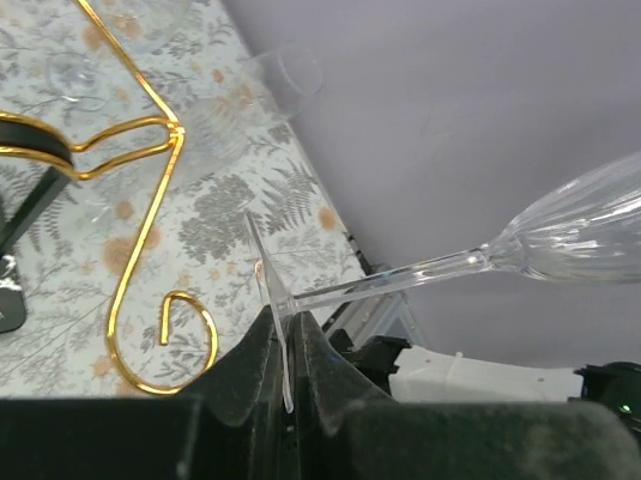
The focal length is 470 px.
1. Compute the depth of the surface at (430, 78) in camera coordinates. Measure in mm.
around 663 mm
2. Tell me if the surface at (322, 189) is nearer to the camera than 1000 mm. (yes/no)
yes
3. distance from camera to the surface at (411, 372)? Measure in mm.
around 541 mm
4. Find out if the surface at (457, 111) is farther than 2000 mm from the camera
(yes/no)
no
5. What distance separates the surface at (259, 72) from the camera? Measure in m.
around 0.729 m
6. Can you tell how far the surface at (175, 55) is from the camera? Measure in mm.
around 636 mm
